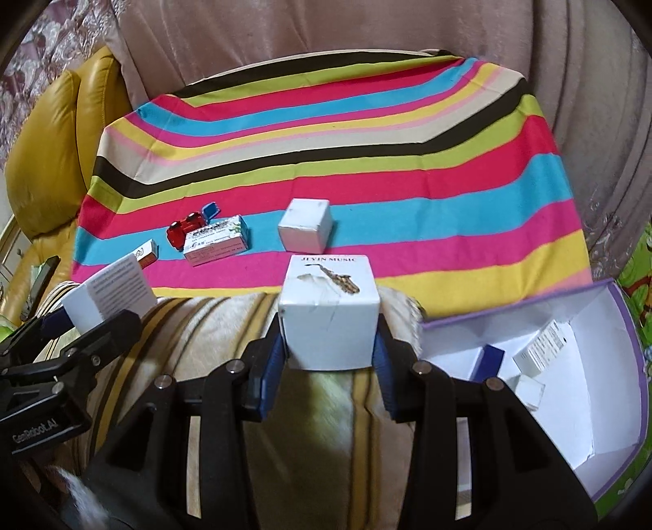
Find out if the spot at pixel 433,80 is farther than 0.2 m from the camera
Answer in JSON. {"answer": true}
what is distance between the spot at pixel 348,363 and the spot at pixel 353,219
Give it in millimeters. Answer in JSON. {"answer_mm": 184}
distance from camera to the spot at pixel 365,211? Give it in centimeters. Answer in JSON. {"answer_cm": 27.2}
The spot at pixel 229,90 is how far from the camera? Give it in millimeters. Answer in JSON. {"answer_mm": 524}
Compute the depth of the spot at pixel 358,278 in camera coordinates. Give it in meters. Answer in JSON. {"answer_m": 0.105}
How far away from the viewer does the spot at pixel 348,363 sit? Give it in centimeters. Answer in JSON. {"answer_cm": 10.5}
